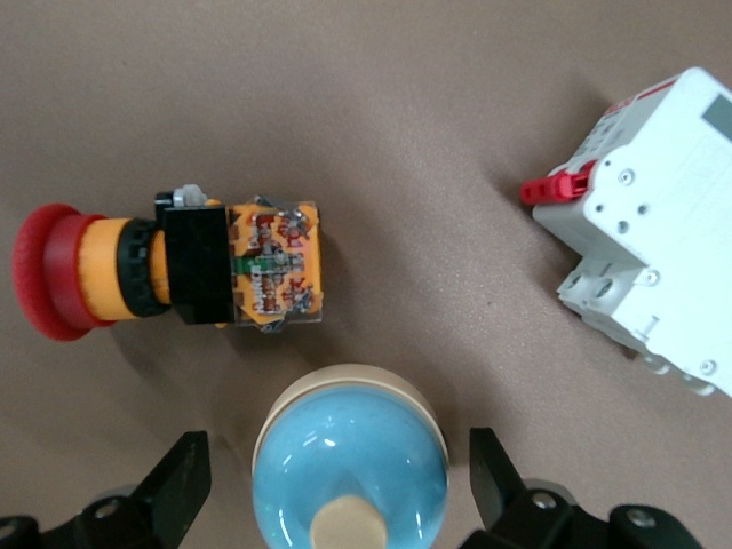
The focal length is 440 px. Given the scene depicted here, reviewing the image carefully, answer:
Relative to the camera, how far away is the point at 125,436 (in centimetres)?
15.0

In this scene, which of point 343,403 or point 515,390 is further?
point 515,390

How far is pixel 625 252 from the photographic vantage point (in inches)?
4.44

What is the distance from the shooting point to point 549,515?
3.89 inches

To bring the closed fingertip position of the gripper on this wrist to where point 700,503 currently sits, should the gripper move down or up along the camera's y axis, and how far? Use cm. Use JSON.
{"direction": "down", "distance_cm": 2.1}

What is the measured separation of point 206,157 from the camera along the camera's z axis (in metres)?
0.14

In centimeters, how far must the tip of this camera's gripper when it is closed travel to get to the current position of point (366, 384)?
3.9

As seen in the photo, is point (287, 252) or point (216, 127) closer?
point (287, 252)

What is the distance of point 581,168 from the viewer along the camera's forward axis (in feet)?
0.39

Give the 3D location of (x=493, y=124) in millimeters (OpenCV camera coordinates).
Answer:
(40, -48, 140)

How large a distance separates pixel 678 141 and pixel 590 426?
0.10m

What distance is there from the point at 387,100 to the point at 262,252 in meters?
0.06

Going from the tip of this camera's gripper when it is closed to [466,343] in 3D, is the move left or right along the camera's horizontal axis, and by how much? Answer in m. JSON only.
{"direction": "right", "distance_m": 0.043}

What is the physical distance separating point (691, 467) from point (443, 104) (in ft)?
0.50

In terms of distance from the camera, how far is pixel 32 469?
15.1 cm

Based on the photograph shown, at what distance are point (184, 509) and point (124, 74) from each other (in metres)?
0.13

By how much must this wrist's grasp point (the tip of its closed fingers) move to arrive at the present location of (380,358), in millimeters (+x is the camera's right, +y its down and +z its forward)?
(15, -32, -15)

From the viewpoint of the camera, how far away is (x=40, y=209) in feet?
0.38

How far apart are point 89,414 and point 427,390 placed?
0.12 metres

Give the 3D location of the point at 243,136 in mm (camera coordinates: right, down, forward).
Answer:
(-40, -44, 140)

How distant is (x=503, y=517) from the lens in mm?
98

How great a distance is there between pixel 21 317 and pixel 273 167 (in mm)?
98

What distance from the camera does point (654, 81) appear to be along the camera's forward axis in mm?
139

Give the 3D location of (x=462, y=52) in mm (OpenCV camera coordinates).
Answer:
(29, -70, 138)

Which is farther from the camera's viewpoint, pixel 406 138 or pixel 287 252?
pixel 406 138
